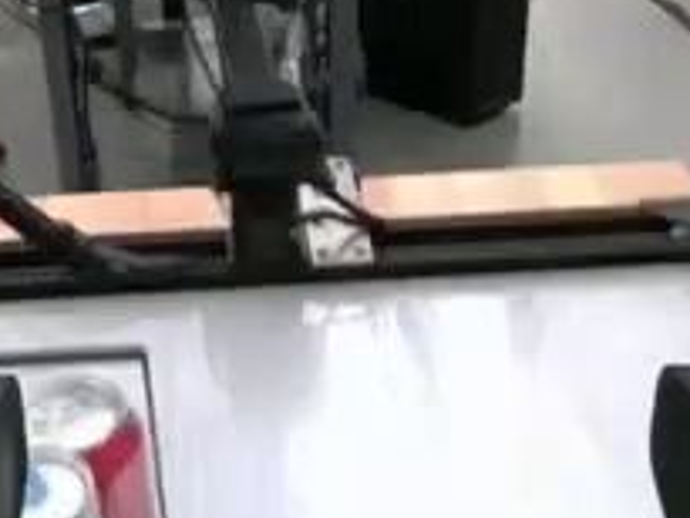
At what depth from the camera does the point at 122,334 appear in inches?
33.02

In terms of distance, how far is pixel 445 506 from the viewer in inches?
26.72

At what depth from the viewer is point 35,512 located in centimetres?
41.4

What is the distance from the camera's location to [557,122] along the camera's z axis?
342.3 cm

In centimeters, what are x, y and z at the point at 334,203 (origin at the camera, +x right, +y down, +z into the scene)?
(-1.1, -4.8, 95.3)

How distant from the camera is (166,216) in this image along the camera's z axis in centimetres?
101.8

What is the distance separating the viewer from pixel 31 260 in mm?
917

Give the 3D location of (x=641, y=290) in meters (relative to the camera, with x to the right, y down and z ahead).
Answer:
(0.229, 0.025, 0.892)

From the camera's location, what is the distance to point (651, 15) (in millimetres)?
4284

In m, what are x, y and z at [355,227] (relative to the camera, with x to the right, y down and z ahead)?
(0.006, -0.028, 0.950)

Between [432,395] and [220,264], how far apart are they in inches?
9.11

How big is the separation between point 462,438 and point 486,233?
0.29m

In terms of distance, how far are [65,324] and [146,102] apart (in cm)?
225.0

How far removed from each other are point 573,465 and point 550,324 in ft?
0.53

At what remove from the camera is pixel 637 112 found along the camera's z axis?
3.50 metres

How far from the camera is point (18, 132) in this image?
3.17 metres

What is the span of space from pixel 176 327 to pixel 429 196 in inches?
11.73
